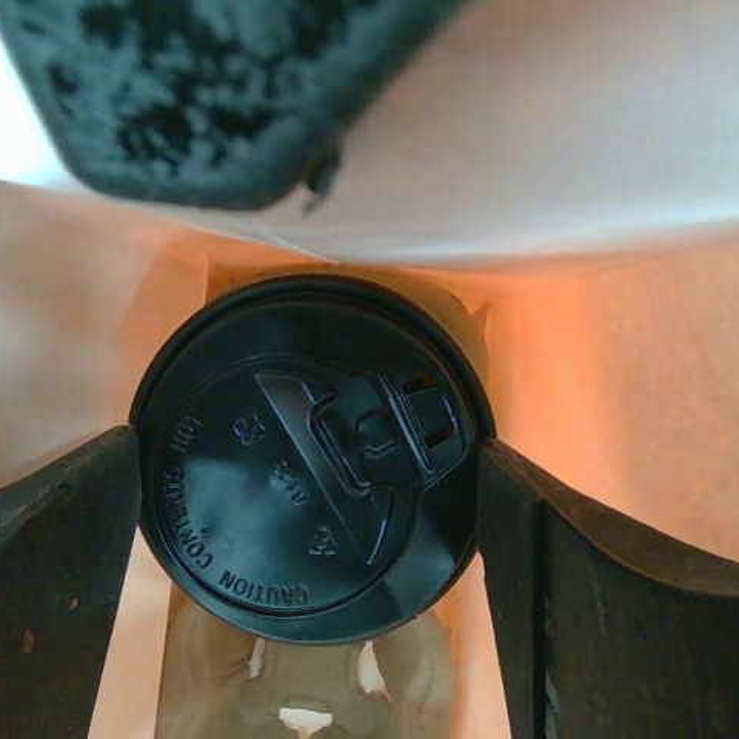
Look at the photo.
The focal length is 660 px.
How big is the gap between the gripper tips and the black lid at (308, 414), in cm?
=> Looks like 1.0 centimeters.
